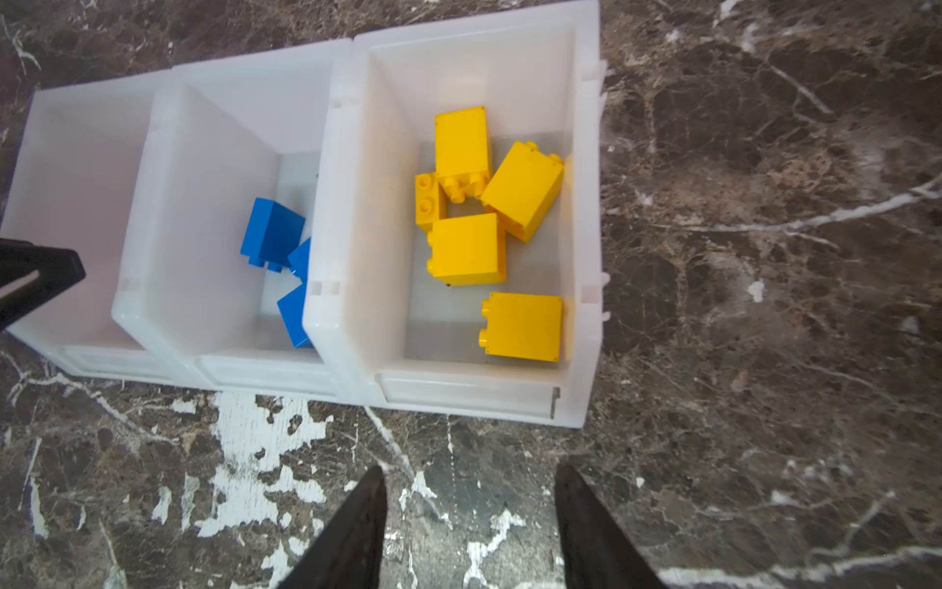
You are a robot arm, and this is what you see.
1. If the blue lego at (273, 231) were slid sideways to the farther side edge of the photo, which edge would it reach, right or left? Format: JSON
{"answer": "right"}
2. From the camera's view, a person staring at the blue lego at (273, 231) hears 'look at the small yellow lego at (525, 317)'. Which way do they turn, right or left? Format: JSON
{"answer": "right"}
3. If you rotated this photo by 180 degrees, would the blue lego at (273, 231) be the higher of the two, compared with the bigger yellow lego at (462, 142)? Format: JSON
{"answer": "yes"}
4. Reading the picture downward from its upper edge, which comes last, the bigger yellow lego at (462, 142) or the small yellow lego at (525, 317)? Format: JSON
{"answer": "the small yellow lego"}
